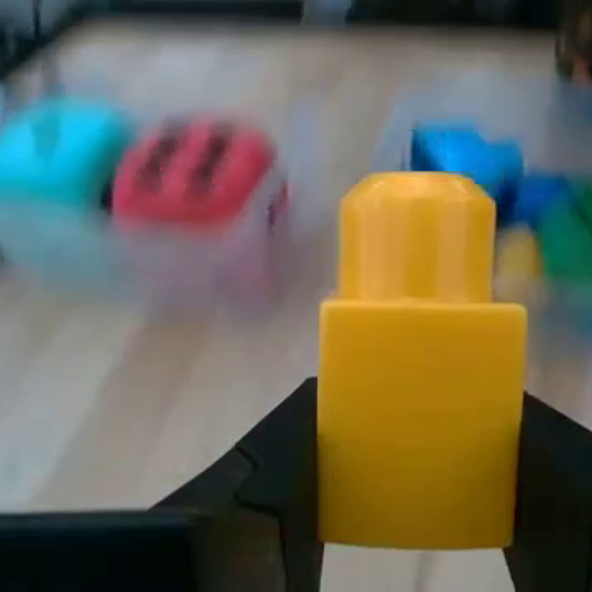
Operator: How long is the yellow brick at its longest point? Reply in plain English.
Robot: Estimated 5.9 centimeters.
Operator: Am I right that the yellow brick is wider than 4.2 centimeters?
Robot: no
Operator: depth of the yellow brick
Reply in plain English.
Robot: 8.1 centimeters, roughly.
